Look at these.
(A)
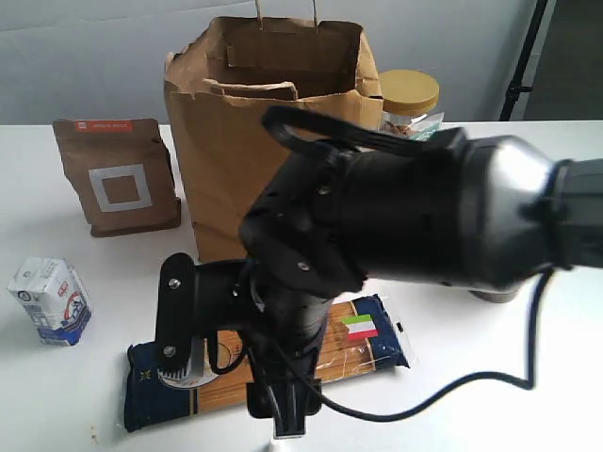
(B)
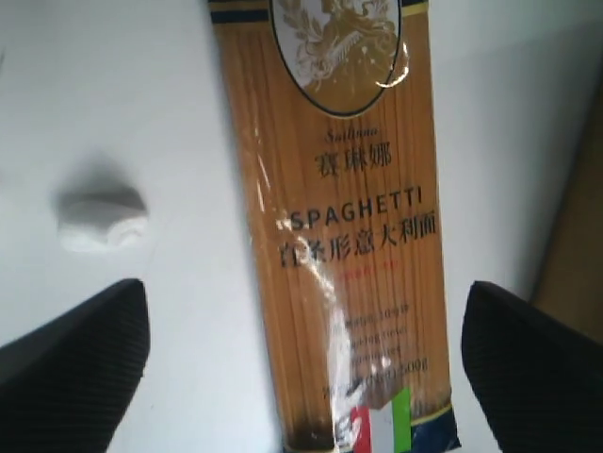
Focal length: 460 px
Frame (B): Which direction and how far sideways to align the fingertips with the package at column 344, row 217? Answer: Right by 1.8 centimeters.
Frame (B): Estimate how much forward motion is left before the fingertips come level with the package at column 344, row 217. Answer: 8.6 centimeters.
